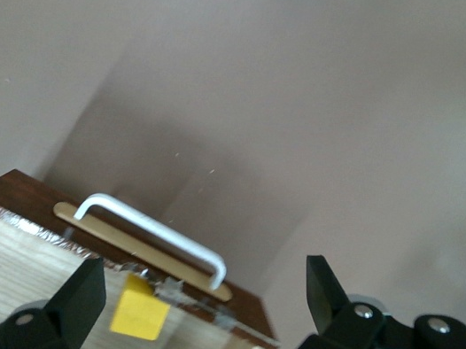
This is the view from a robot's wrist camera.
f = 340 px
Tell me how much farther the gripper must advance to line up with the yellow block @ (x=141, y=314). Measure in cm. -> ~16.3 centimeters.
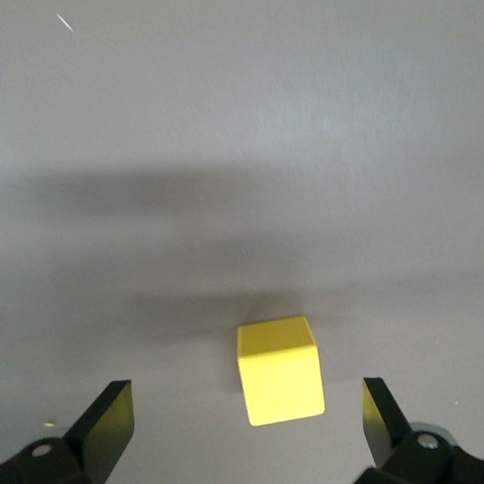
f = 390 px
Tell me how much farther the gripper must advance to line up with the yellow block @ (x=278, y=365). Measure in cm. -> ~6.3 centimeters.
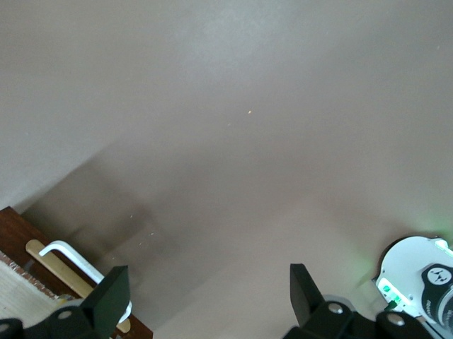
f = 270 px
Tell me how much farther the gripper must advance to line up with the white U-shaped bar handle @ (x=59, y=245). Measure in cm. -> ~22.2 centimeters.
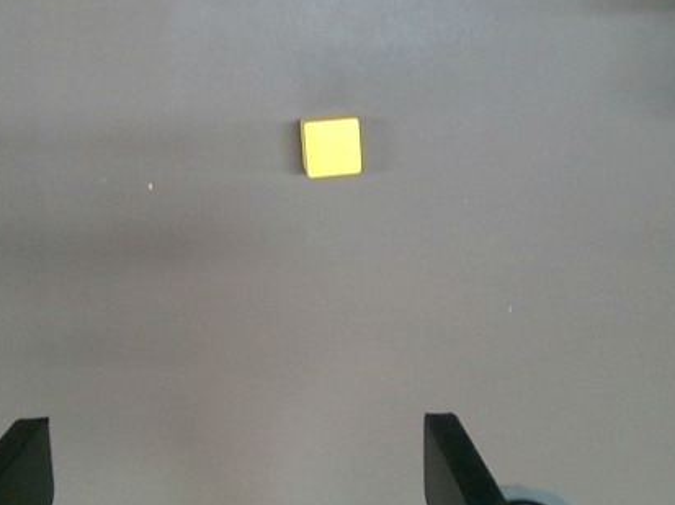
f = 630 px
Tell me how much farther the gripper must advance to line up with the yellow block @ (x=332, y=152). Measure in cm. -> ~41.6 centimeters.
